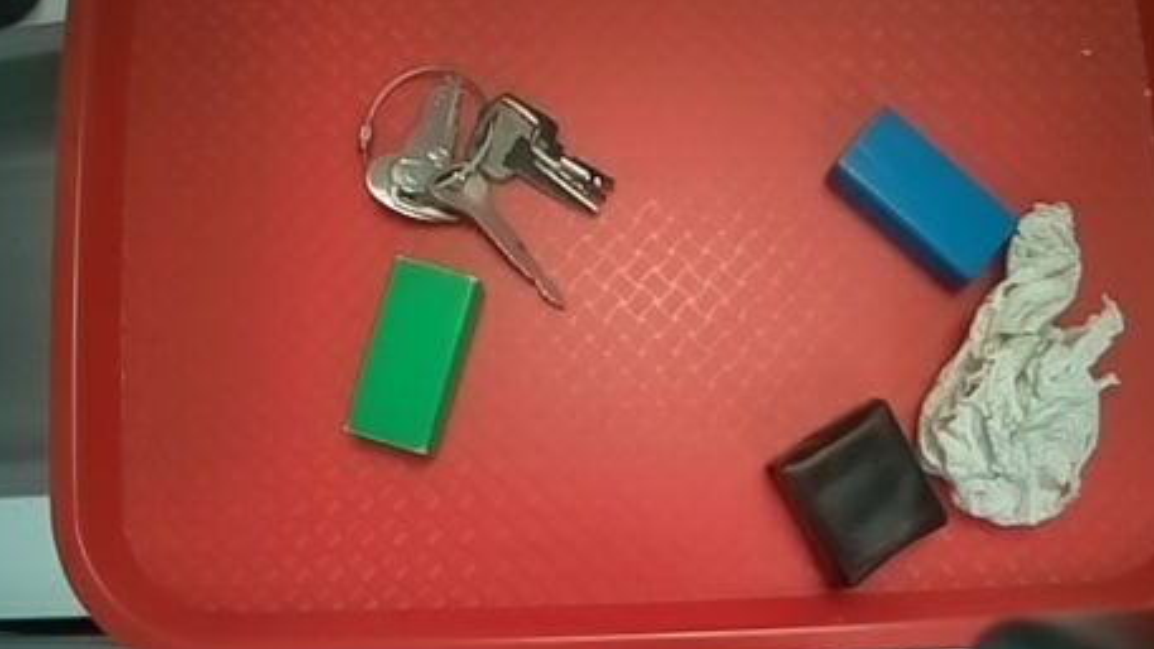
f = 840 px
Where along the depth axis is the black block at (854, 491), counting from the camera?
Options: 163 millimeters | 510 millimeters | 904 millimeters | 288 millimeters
288 millimeters
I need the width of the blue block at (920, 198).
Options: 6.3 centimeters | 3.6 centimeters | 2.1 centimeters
3.6 centimeters
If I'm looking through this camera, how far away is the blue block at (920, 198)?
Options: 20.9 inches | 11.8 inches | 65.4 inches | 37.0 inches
11.8 inches
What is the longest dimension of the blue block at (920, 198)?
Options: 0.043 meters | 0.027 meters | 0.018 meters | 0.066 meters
0.066 meters
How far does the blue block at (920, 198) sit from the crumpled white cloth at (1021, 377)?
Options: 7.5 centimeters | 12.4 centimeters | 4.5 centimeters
7.5 centimeters
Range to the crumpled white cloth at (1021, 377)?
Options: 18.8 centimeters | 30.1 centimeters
30.1 centimeters
